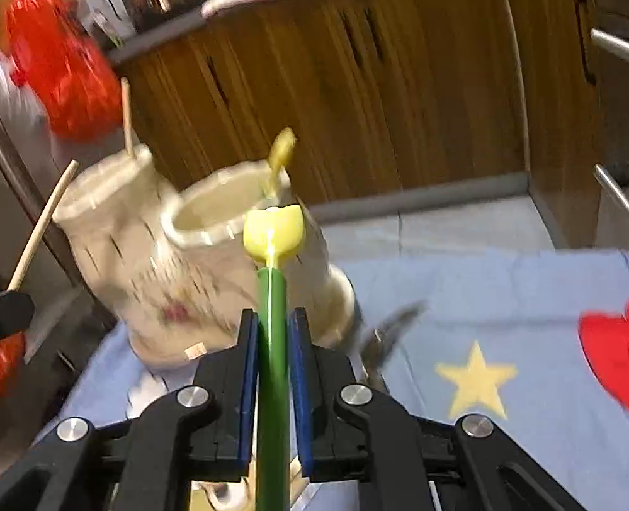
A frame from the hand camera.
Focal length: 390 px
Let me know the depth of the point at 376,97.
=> Approximately 988 millimeters.
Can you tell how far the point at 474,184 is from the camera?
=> 1114 millimeters from the camera.
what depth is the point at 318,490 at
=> 185 millimeters from the camera.
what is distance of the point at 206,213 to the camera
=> The camera is 249 millimeters from the point at 206,213.
